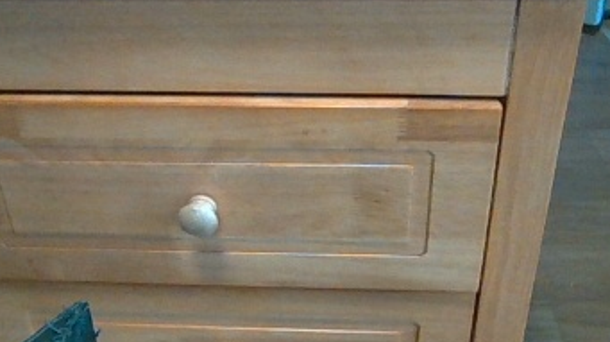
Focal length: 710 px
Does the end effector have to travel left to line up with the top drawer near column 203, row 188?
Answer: Yep
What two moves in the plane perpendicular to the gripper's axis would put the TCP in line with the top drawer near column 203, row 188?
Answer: Left: 8.2 cm, then down: 17.5 cm
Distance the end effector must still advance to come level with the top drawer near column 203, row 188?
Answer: Around 31.2 cm
